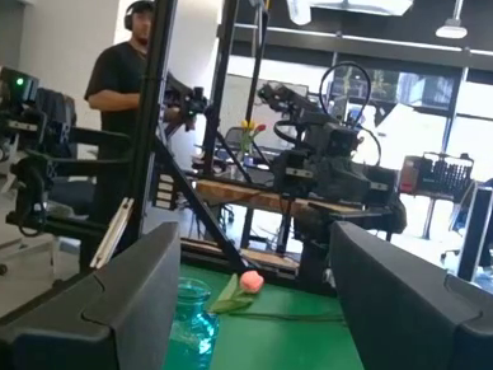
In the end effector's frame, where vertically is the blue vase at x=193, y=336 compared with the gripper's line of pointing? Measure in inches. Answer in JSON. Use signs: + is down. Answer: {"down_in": 7.4}
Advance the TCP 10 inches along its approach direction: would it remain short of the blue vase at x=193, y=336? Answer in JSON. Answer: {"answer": false}
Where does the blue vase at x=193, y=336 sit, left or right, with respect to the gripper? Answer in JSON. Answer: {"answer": "left"}
